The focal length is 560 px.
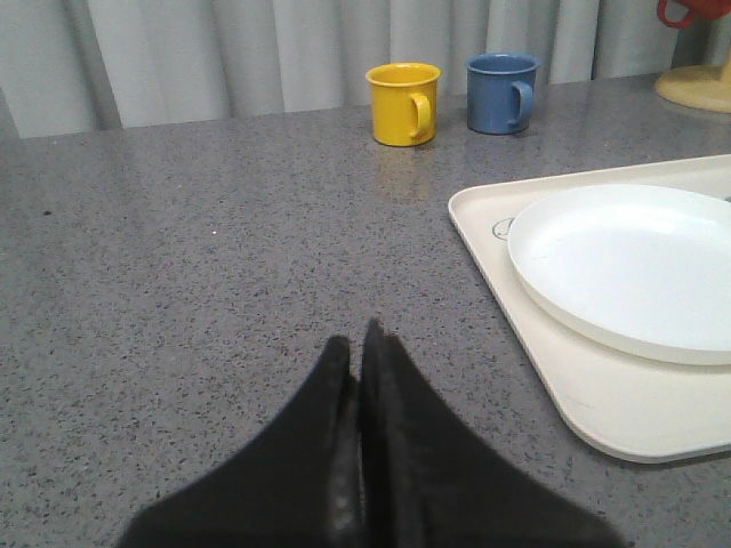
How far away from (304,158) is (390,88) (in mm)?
111

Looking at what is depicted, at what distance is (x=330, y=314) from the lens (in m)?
0.357

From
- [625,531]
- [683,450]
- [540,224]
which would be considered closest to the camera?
[625,531]

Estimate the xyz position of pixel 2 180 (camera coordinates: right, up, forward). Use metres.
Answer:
(-0.363, 0.068, 0.565)

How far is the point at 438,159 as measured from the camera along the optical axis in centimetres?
55.4

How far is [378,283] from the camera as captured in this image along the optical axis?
382mm

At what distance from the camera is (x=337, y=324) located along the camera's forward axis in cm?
34.8

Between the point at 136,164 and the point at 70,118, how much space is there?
0.148 meters

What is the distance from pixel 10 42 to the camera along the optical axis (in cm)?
60.7

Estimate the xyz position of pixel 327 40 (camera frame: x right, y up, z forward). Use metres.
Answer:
(-0.046, 0.244, 0.659)

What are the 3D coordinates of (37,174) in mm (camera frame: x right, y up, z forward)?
(-336, 76, 576)

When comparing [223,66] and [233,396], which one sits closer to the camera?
[233,396]

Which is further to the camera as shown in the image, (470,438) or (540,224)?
(540,224)

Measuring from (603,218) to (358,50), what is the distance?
1.263ft

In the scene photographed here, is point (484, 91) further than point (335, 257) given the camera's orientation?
Yes

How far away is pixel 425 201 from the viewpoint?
481 mm

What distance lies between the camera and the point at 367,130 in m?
0.634

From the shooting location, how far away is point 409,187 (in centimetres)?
50.6

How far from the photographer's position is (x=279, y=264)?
409mm

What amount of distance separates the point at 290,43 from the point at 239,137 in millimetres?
127

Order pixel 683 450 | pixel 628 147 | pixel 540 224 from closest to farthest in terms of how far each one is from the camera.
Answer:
pixel 683 450
pixel 540 224
pixel 628 147

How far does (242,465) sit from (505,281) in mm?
323

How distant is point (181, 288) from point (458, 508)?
1.181ft
